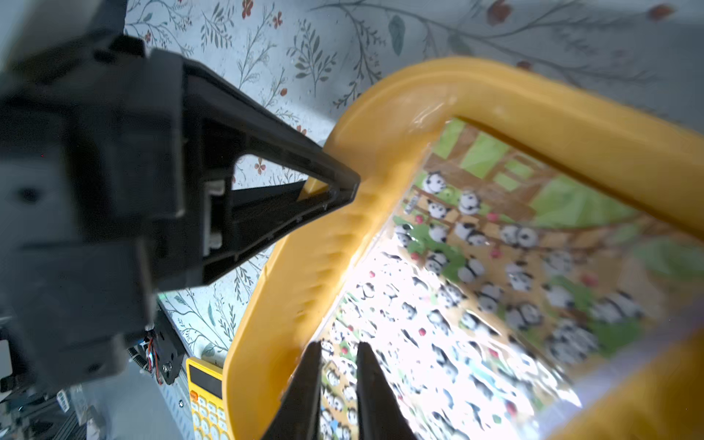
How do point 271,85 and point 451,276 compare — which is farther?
point 271,85

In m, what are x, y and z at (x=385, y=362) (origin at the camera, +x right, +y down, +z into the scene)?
(0.027, 0.082, 0.148)

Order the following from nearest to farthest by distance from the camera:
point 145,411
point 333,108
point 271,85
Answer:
point 333,108 → point 271,85 → point 145,411

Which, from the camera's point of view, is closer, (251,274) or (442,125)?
(442,125)

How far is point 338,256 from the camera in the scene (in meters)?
0.156

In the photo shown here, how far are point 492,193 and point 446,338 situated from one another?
7.1 cm

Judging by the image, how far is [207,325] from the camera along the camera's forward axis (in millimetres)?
305

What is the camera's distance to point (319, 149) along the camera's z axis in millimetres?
100

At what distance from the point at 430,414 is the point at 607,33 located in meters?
0.190

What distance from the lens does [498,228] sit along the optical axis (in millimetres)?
106

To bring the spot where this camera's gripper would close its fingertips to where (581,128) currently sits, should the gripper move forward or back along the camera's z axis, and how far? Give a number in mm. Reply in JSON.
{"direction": "back", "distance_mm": 22}

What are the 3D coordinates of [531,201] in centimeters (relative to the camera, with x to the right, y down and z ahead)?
(7.6, -0.5, 9.8)

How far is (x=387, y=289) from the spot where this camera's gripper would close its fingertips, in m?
0.055

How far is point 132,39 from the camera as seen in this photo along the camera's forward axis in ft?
0.283

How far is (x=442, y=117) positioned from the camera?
108mm

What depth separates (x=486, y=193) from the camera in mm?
106

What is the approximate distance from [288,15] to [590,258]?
0.242 meters

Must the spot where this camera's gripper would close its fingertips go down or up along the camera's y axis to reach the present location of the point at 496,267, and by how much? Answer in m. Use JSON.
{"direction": "up", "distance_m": 0.029}

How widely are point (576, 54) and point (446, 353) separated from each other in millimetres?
146

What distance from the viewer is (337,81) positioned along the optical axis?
182mm

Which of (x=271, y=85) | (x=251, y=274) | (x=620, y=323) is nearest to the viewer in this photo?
(x=620, y=323)

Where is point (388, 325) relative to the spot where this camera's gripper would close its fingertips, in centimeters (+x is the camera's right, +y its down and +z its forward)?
(2.7, 0.9, 4.9)

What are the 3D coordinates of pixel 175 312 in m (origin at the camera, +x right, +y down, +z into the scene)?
(-0.234, 0.127, 0.349)

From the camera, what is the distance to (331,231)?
14.0 centimetres

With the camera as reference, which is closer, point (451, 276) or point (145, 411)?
point (451, 276)

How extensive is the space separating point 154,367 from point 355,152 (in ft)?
1.530

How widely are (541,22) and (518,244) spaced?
10.2 cm
